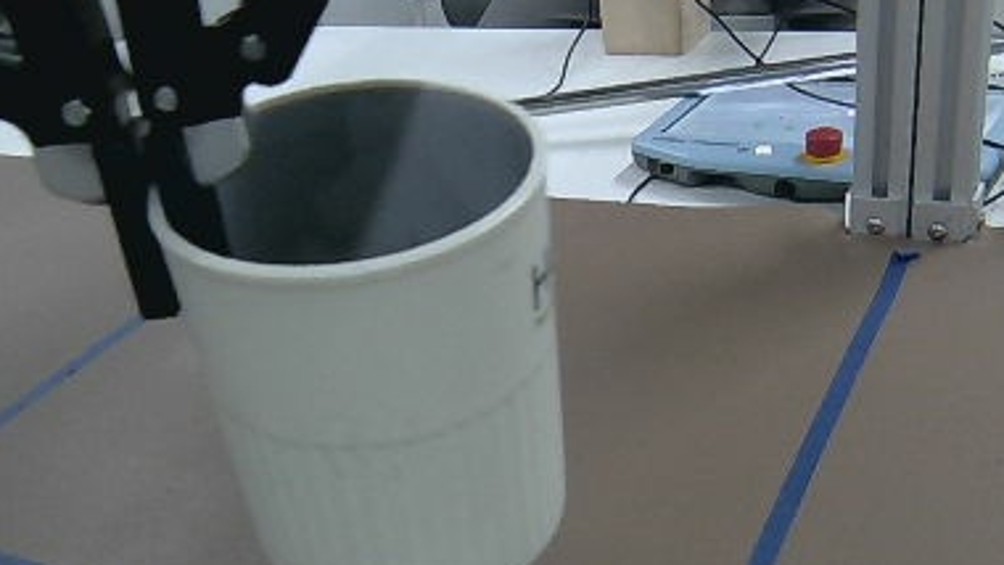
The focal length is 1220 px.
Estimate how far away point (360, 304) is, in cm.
27.0
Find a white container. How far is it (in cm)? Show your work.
Position in the image: (371, 315)
Opposite edges: (205, 360), (553, 337)
Apparent size = sqrt((553 - 205)**2 + (360 - 337)**2) = 349 px
Physical size ~ 8.5 cm
Depth = focal length * physical size / apparent size = 1220 * 8.5 / 349 = 29.7 cm
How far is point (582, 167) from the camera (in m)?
1.077
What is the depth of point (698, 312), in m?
0.626
